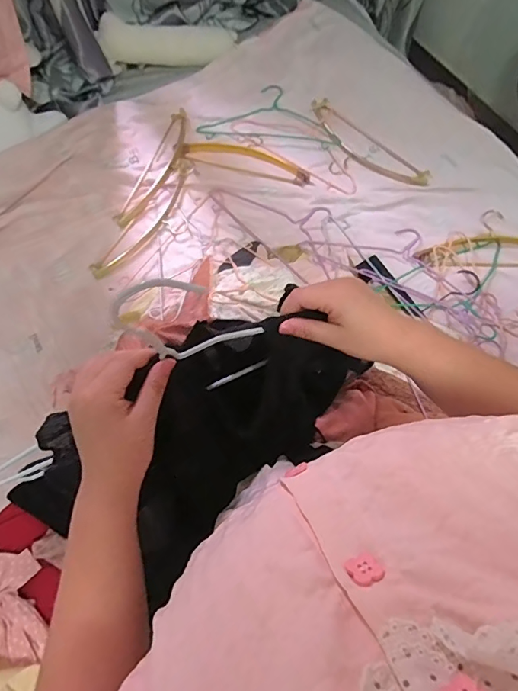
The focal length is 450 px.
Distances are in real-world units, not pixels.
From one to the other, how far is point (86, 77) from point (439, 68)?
120.8cm

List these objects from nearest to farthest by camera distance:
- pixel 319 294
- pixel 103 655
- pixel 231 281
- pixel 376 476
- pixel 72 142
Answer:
pixel 376 476 → pixel 103 655 → pixel 319 294 → pixel 231 281 → pixel 72 142

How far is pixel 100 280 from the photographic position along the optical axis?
3.386 feet

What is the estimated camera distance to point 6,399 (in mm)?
931

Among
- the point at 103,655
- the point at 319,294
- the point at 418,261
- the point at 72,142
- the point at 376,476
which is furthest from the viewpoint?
the point at 72,142

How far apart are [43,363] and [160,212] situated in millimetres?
446

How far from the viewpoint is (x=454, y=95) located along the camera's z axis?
1609 mm

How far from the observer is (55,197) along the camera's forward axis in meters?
1.108

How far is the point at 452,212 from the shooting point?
1022 mm

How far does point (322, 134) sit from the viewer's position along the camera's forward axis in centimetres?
114.2

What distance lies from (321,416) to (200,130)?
0.822 meters

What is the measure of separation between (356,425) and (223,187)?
2.196ft

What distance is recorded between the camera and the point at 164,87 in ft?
4.095

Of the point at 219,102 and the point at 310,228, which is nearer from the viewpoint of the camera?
the point at 310,228

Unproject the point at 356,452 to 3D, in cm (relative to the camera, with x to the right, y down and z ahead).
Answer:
(6.0, 6.6, 27.5)

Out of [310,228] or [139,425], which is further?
[310,228]

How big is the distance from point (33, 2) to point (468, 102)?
1382 millimetres

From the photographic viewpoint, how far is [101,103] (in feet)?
3.977

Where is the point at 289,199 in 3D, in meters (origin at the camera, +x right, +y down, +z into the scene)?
(0.075, -0.353, 1.081)

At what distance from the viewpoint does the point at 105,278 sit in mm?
1034

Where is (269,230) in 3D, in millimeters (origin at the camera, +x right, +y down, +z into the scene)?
(24, -272, 1062)

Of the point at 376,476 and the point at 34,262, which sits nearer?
the point at 376,476

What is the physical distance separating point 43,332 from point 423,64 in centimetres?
158.9
